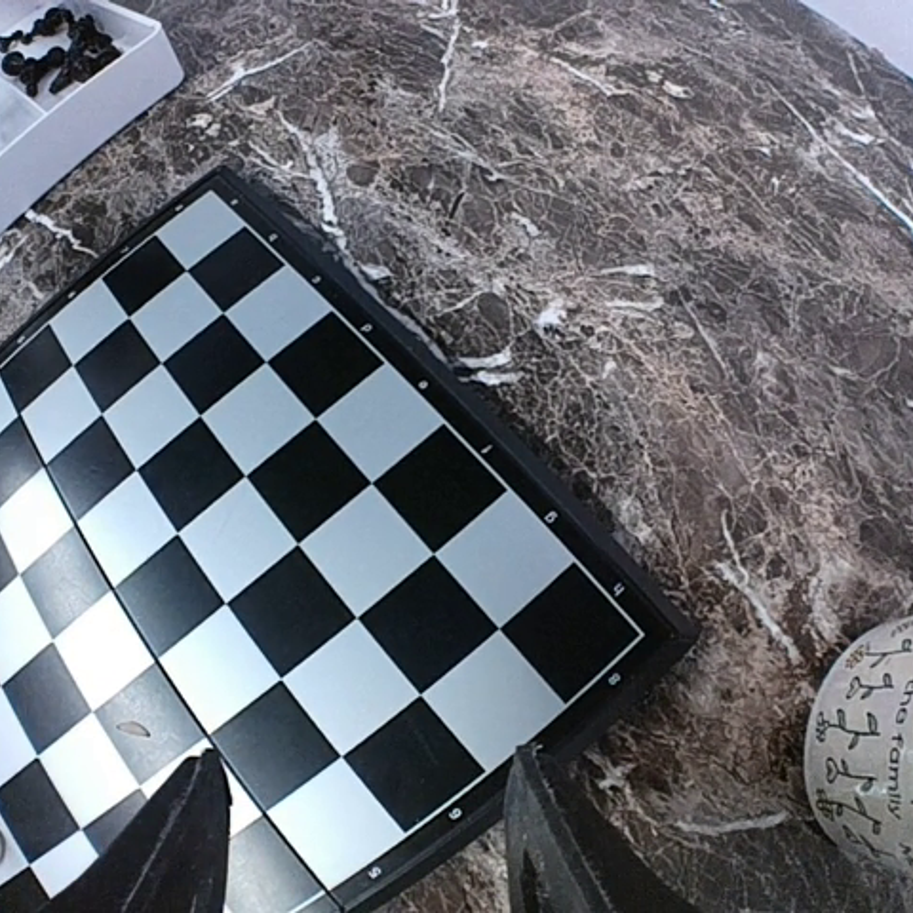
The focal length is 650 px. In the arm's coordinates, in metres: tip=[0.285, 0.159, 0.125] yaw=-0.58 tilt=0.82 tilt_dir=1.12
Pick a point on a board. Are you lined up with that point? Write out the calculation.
Board: at (215, 514)
Spot straight below the gripper: (416, 742)
Gap right in the image ≈ -0.067 m
Gap up in the image ≈ 0.075 m
Image right, in the arm's axes = (cos(yaw), sin(yaw)) = (cos(-0.58), sin(-0.58)) = (0.836, -0.548)
Image up, in the arm's axes = (-sin(yaw), cos(yaw)) = (0.548, 0.836)
Move = gap right × image right + gap up × image up = -0.067 × (0.836, -0.548) + 0.075 × (0.548, 0.836) = (-0.015, 0.099) m
New position = tip + move = (0.285, 0.159) + (-0.015, 0.099) = (0.270, 0.258) m
Distance to move = √((-0.015)² + 0.099²) = 0.100 m
Lined up (within 0.02 m)? 0.100 ≥ 0.02, so no
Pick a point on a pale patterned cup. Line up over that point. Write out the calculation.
Pale patterned cup: at (900, 721)
Spot straight below the gripper: (416, 742)
Gap right in the image ≈ 0.133 m
Gap up in the image ≈ -0.007 m, ignoring height (the point only appears above the landing spot because of the viewpoint)
Image right, in the arm's axes = (cos(yaw), sin(yaw)) = (cos(-0.58), sin(-0.58)) = (0.836, -0.548)
Image up, in the arm's axes = (-sin(yaw), cos(yaw)) = (0.548, 0.836)
Move = gap right × image right + gap up × image up = 0.133 × (0.836, -0.548) + (-0.007) × (0.548, 0.836) = (0.107, -0.079) m
New position = tip + move = (0.285, 0.159) + (0.107, -0.079) = (0.392, 0.080) m
Distance to move = √(0.107² + (-0.079)²) = 0.133 m
Lined up before the move (within 0.02 m)? 0.133 ≥ 0.02, so no
